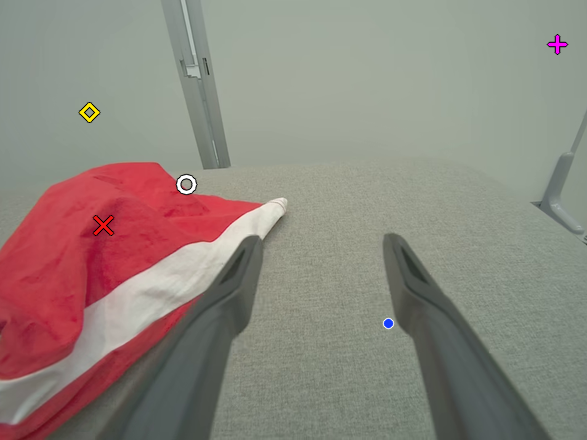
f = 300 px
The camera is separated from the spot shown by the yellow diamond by 27.2 inches.
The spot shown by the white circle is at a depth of 16.5 inches.
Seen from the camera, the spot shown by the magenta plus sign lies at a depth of 26.1 inches.
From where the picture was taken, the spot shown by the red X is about 8.4 inches away.
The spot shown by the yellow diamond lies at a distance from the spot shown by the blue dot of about 30.5 inches.
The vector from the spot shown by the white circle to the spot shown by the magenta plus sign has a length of 35.2 inches.
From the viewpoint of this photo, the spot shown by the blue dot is 8.6 inches away.
